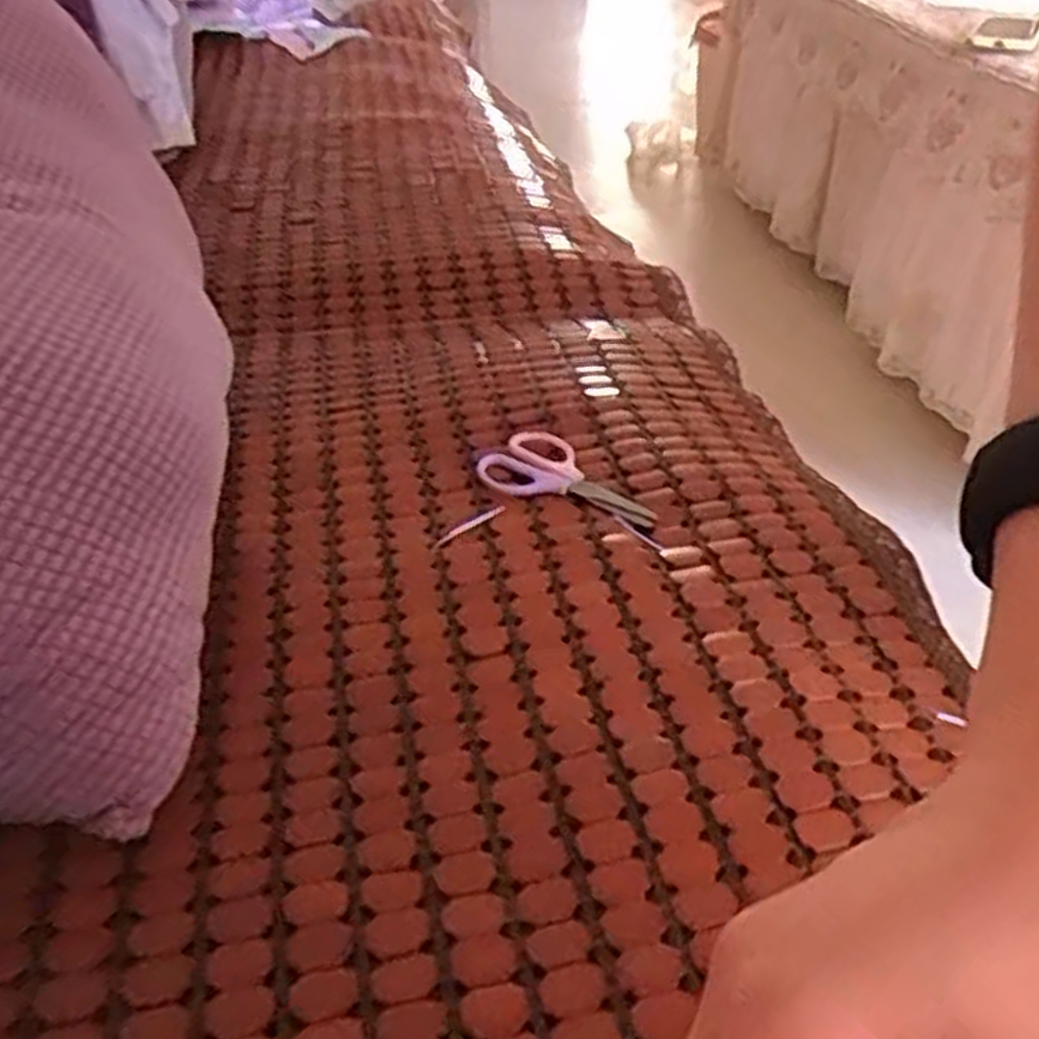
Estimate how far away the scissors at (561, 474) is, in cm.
63.0
